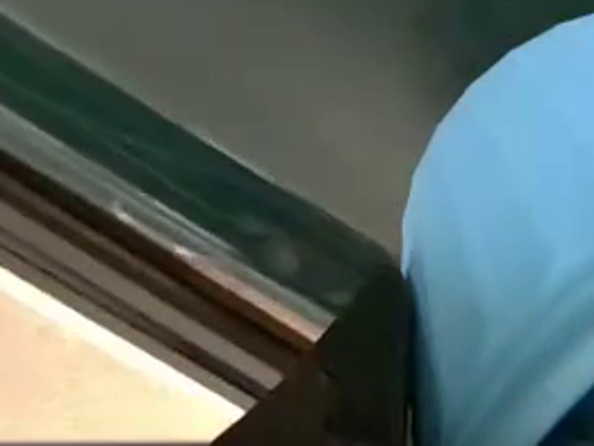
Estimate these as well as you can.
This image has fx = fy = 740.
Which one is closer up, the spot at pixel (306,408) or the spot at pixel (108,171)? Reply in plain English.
I'd say the spot at pixel (306,408).
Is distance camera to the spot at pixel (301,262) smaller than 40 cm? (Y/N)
Y
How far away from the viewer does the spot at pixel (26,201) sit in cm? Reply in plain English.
Depth: 19.0 cm.
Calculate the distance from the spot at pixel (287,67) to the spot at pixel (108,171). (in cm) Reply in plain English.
The distance is about 5.3 cm.
